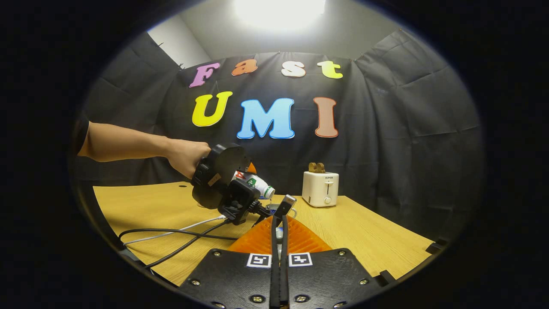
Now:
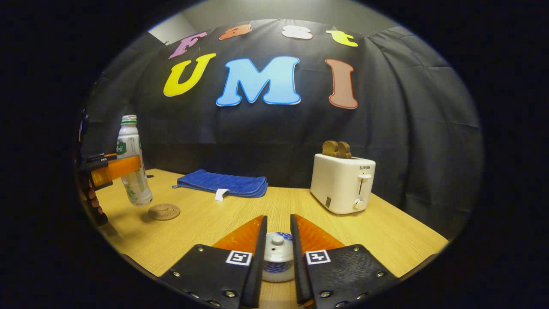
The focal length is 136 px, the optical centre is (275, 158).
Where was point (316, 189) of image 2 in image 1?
[304, 194]
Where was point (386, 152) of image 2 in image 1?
[360, 168]
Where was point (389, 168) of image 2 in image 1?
[363, 180]
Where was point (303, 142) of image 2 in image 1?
[297, 164]
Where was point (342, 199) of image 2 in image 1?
[317, 197]
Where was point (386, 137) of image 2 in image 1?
[360, 155]
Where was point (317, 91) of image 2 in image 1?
[307, 125]
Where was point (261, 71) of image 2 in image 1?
[267, 112]
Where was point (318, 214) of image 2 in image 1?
[303, 207]
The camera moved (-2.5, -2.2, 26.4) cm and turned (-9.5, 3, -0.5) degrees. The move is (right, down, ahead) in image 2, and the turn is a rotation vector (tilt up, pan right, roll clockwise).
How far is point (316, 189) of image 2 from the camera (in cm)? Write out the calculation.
In image 1: (304, 194)
Lens distortion: too large to triangulate
Depth by eye ≈ 43.2 cm
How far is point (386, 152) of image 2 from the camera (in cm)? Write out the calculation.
In image 1: (360, 168)
Lens distortion: too large to triangulate
Depth by eye ≈ 46.4 cm
